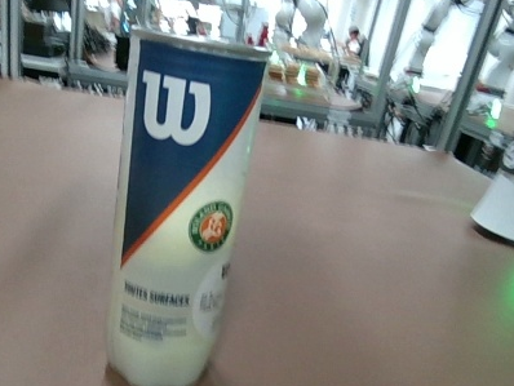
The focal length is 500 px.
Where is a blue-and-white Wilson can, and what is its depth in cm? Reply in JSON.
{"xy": [193, 101], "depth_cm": 23.5}
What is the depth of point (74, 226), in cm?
52.7
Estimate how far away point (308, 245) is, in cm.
58.6
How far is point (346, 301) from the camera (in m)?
0.47
